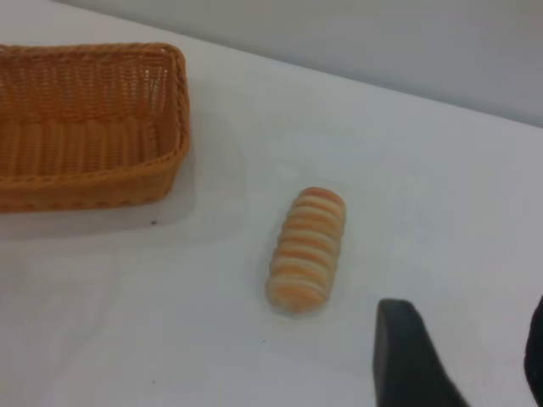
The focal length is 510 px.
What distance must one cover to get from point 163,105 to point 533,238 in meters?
0.45

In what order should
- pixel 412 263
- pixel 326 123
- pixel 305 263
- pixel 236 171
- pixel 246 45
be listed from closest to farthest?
pixel 305 263, pixel 412 263, pixel 236 171, pixel 326 123, pixel 246 45

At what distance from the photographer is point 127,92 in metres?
0.61

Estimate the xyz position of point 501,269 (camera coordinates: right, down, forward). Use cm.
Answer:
(25.1, 6.6, 55.8)

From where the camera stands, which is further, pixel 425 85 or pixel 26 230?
pixel 425 85

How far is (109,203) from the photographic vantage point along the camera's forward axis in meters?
0.55

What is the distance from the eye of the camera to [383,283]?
534mm

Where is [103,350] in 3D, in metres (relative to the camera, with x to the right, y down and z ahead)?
(-0.147, 0.128, 0.465)

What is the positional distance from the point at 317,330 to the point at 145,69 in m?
0.35

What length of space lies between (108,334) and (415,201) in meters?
0.37

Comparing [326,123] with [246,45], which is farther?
[246,45]

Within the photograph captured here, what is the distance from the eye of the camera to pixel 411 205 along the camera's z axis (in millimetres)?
605

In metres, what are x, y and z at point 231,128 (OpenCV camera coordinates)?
(-0.046, -0.102, 0.661)

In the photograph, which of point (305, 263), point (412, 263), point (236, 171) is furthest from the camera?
point (236, 171)

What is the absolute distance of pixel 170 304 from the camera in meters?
0.50

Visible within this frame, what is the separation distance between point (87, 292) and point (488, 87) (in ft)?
1.87

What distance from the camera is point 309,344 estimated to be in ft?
1.59

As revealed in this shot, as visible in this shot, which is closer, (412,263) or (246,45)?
(412,263)

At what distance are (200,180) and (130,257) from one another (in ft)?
0.42

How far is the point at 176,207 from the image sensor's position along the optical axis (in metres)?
0.57

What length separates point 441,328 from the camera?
0.51m

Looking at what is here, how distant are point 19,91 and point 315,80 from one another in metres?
0.38

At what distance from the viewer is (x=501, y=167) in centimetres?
65.8
